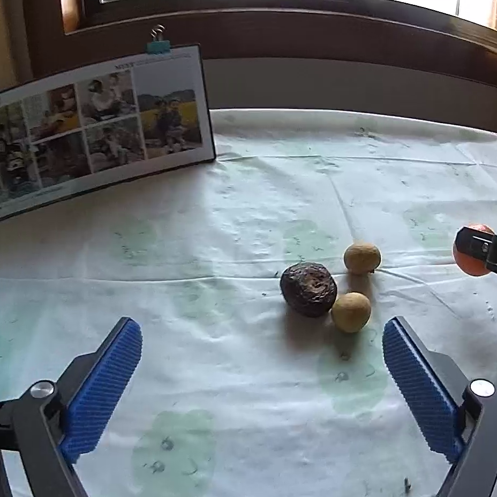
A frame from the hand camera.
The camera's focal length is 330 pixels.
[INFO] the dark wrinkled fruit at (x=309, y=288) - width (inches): 1.4
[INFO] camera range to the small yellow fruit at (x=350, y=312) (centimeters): 20.5
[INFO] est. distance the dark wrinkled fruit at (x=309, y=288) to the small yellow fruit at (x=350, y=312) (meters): 0.032
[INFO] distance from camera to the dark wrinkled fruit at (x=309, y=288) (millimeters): 215
